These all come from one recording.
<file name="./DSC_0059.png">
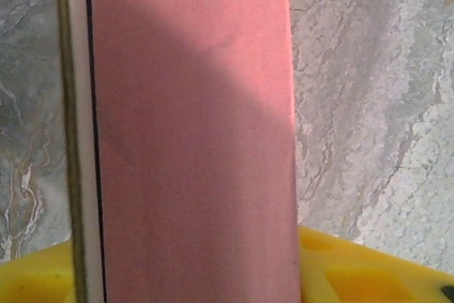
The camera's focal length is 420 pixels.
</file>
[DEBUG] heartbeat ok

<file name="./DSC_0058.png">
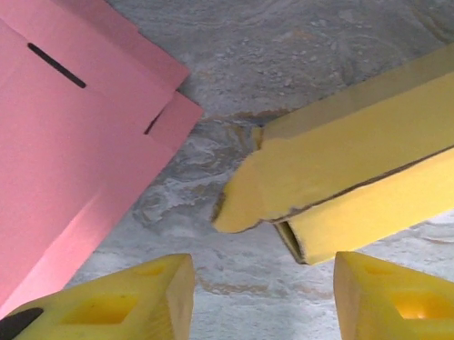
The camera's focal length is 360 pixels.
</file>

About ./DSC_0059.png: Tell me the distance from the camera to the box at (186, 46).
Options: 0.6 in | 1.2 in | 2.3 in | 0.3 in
2.3 in
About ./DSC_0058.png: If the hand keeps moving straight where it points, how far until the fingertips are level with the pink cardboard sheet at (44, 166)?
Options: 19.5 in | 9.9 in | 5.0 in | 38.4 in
5.0 in
